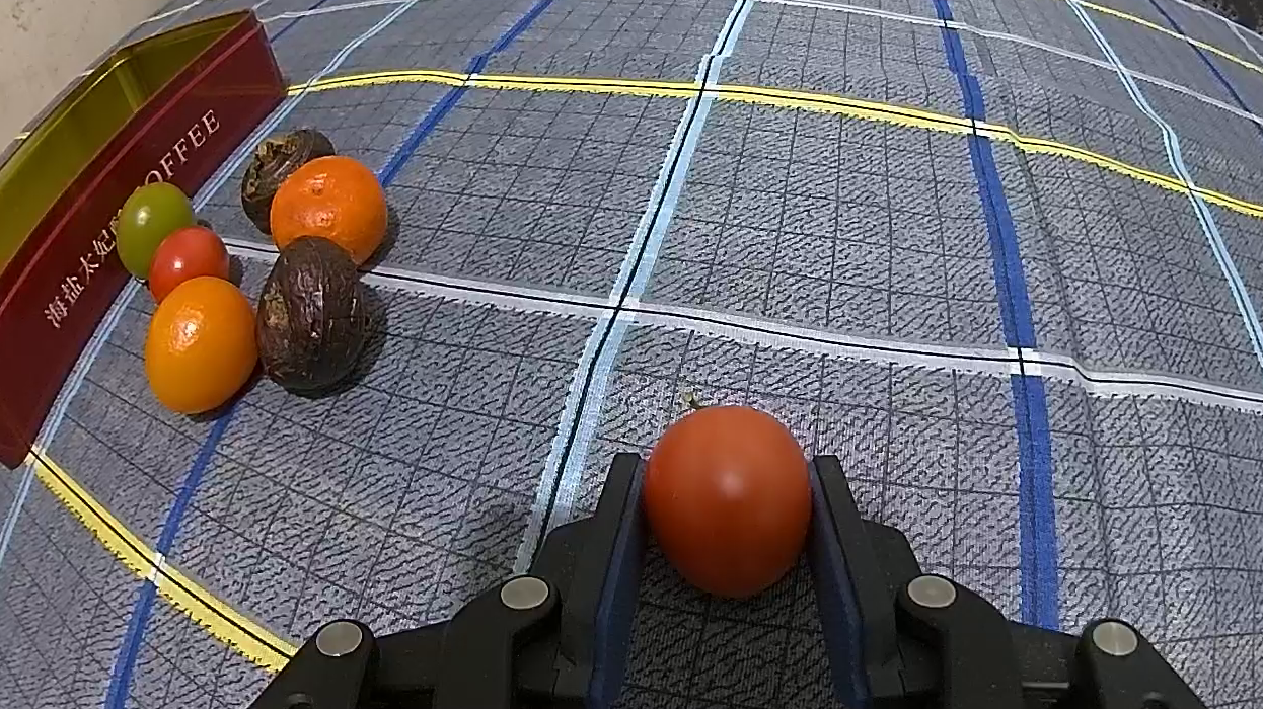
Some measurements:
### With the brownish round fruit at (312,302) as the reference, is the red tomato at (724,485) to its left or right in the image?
right

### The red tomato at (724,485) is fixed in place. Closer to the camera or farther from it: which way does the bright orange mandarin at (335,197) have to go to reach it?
closer

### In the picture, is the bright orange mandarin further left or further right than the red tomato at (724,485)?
left

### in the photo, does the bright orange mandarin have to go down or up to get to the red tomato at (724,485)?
down

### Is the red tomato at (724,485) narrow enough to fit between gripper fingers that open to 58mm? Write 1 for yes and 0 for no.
1

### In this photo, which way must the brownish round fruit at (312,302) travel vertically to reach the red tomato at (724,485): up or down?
down

